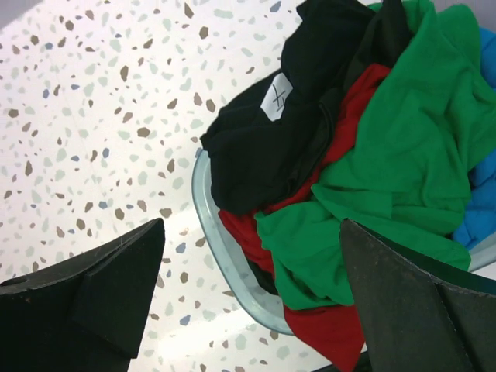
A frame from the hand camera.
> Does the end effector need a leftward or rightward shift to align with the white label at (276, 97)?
right
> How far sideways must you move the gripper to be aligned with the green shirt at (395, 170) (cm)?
right 13.4 centimeters
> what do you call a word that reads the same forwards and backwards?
it's called a palindrome, like "level".
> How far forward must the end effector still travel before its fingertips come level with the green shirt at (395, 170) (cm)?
11.5 centimeters
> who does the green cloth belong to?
i can't tell from the photo who owns it.
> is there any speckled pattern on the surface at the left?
yes, the pale surface on the left is covered in dark specks.
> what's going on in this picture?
a gripper's dark fingers are over a pale container piled with black, red, green and blue fabric, sitting on a speckled surface.
